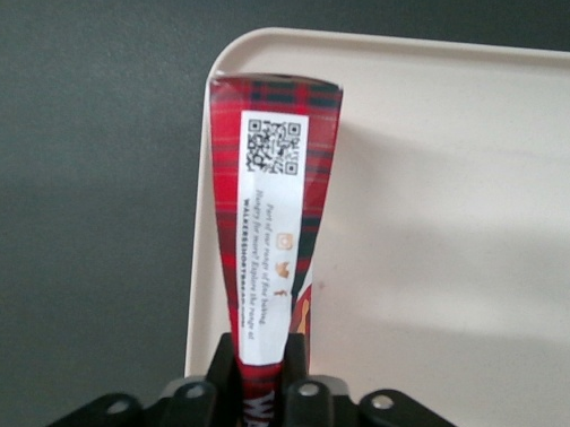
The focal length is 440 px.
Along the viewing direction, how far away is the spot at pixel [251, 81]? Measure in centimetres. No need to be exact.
I'd say 11 centimetres.
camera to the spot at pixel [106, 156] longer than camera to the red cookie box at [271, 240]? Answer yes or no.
Yes
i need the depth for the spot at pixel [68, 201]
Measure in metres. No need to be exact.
Roughly 0.25 metres.
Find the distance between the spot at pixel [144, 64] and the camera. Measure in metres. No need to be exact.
Roughly 0.23 metres from the viewpoint.
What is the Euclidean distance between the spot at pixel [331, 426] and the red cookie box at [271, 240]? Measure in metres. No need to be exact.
Somewhere around 0.05 metres.
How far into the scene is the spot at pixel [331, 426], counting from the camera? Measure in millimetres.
It's roughly 96 millimetres from the lens.
